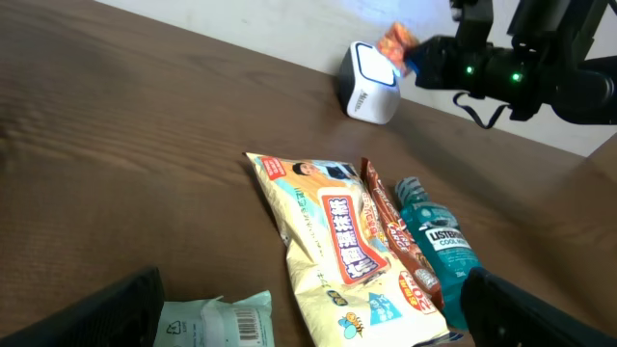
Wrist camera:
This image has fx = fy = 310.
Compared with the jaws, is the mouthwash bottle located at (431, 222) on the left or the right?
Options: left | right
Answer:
right
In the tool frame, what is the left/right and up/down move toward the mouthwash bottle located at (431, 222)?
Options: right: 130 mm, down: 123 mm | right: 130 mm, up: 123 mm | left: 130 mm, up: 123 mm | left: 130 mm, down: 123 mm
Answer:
right: 130 mm, down: 123 mm
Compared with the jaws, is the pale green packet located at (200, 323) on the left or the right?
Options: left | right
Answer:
left
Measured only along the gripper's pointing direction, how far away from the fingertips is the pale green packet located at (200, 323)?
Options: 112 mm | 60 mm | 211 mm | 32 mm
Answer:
60 mm
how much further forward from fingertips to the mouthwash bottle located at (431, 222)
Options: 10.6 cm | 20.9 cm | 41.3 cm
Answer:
20.9 cm
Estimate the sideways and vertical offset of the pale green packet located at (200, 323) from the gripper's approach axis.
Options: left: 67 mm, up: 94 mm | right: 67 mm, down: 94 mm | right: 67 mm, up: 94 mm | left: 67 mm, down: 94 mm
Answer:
left: 67 mm, down: 94 mm
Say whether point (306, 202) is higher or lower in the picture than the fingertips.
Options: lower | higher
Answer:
higher
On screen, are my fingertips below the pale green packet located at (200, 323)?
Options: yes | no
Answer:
no
